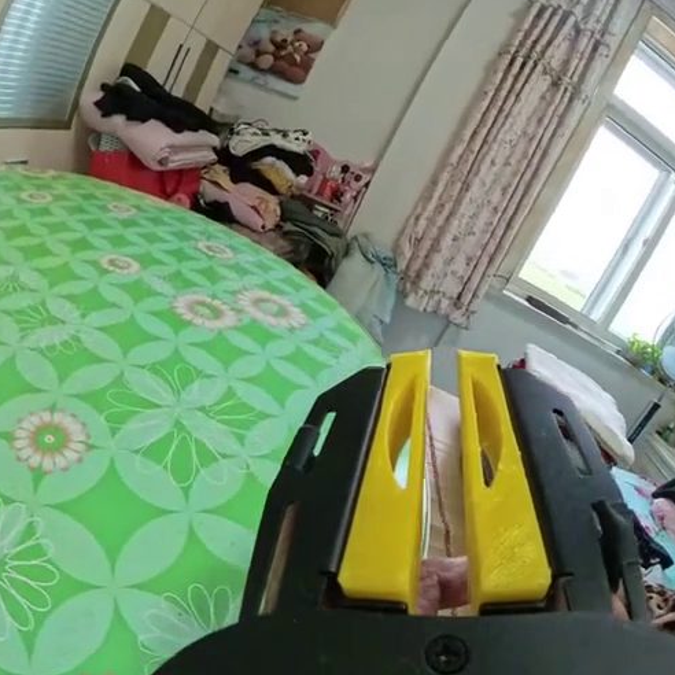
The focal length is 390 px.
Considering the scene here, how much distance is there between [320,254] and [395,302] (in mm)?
599

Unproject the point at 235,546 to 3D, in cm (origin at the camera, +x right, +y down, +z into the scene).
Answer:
(-8.0, 14.6, 25.3)

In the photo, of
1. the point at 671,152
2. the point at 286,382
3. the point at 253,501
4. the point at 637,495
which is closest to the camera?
the point at 253,501

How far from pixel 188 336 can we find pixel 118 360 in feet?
0.346

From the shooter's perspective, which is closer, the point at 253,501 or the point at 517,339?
the point at 253,501

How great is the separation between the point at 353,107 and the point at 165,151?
1.341 m

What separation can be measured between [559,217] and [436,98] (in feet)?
3.778

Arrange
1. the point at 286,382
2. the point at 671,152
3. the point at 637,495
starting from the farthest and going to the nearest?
the point at 671,152
the point at 637,495
the point at 286,382

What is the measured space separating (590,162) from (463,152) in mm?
1069

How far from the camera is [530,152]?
181.7 cm

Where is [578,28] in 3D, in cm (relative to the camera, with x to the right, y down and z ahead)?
(124.7, -185.2, 151.3)

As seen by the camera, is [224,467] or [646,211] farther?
[646,211]

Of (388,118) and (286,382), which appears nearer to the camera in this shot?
(286,382)

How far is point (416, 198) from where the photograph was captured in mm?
2146

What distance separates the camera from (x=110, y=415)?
0.309 meters

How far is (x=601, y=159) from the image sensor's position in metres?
2.077

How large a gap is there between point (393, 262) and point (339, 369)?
169.2 centimetres

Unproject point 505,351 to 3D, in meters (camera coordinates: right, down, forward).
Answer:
(1.071, 0.088, 2.312)

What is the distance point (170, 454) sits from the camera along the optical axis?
0.996 ft

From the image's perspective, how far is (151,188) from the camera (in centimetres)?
140.5

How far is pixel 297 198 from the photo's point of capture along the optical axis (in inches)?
86.96

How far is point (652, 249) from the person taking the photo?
2129 mm

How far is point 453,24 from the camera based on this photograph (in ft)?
5.999
